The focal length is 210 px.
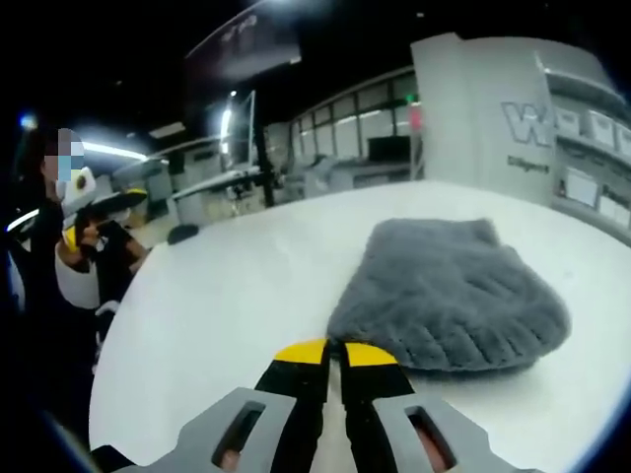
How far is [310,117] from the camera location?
481.8cm

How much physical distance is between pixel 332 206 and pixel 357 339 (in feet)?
1.54

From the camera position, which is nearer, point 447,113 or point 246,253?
point 246,253

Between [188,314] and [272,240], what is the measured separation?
0.21 meters

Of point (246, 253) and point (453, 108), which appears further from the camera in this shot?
point (453, 108)

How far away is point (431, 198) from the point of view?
0.57 meters

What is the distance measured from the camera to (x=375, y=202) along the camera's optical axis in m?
0.56

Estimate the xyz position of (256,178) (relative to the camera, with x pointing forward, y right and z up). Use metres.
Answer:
(0.568, -0.208, 0.195)

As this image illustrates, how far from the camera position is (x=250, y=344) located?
0.531 feet

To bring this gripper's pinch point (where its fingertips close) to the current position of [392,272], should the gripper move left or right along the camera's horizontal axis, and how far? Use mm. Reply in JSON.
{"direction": "right", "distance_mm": 40}

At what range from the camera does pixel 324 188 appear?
2.44 meters

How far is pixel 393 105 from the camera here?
9.921 feet

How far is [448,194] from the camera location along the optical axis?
0.62m

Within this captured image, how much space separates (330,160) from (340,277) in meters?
2.41

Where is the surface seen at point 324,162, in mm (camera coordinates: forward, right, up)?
(2355, -37, 991)

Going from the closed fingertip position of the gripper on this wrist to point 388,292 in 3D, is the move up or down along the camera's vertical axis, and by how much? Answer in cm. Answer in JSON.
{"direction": "up", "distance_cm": 2.2}

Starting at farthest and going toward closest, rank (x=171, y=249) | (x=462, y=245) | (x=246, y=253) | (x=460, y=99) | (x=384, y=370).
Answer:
(x=460, y=99)
(x=171, y=249)
(x=246, y=253)
(x=462, y=245)
(x=384, y=370)

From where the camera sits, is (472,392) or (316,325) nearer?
(472,392)

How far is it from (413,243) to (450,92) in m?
2.62

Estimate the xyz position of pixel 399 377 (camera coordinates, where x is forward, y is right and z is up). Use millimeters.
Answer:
(69, 29, -53)

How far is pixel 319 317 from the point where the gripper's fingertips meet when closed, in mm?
67

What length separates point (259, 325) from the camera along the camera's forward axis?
18.4 centimetres

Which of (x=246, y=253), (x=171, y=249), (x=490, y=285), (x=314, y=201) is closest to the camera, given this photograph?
(x=490, y=285)

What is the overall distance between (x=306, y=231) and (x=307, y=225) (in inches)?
1.26

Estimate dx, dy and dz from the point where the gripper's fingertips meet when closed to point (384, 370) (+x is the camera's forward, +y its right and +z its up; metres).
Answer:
(-0.051, 0.013, 0.002)

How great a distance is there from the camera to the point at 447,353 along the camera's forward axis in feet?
0.32

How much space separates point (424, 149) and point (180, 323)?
109.37 inches
